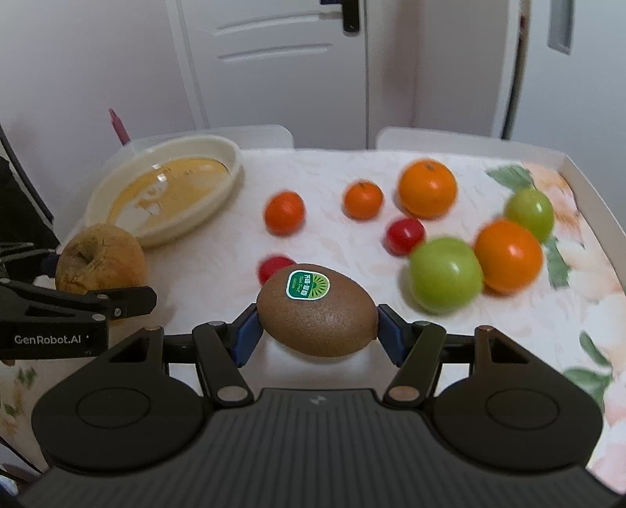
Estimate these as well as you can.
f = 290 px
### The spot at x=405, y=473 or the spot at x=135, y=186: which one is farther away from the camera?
The spot at x=135, y=186

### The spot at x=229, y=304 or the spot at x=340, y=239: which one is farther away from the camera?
The spot at x=340, y=239

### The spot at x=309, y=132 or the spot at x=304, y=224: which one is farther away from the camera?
The spot at x=309, y=132

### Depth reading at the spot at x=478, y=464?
0.033 metres

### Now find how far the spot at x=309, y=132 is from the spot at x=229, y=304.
1.176 metres

